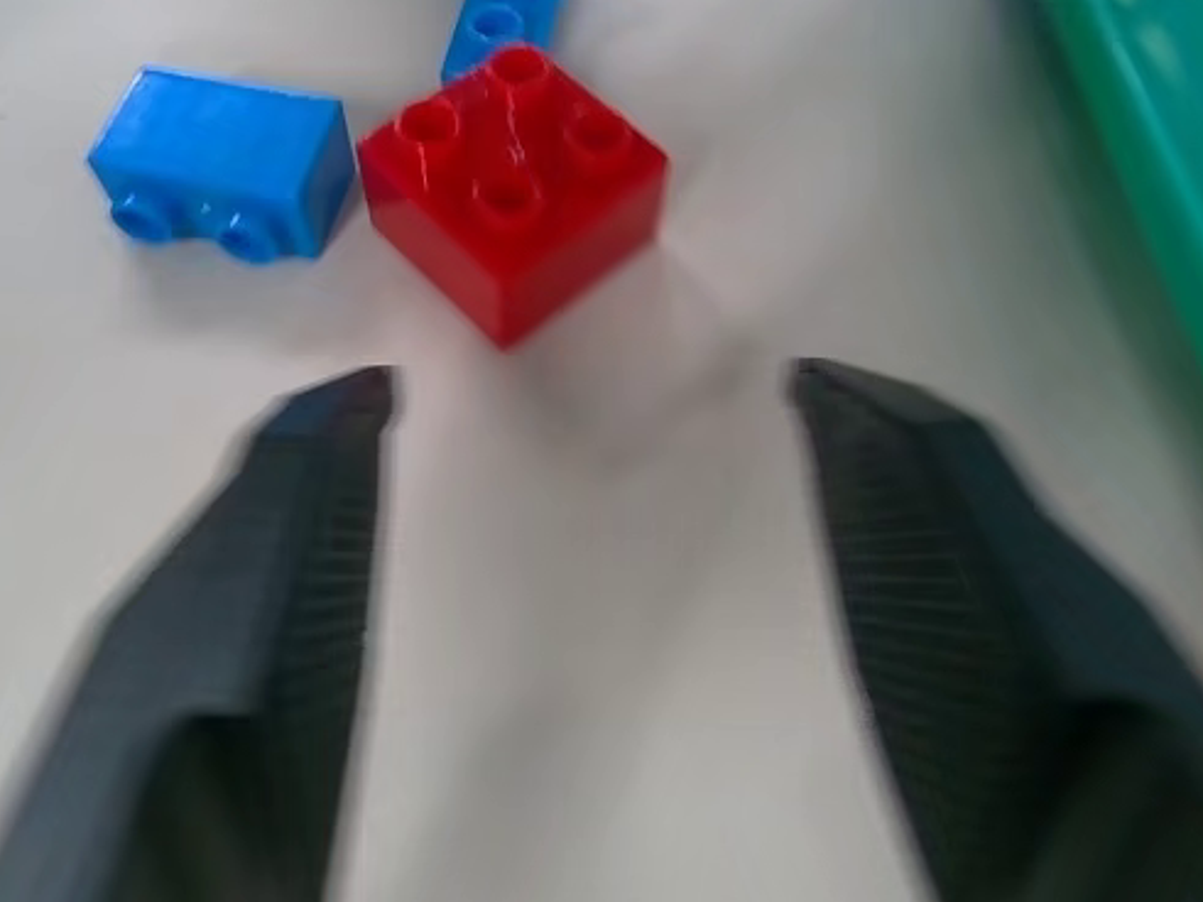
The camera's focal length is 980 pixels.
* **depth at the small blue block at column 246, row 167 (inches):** 5.4
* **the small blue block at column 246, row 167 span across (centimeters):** 2.3
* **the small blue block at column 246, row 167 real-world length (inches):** 1.4
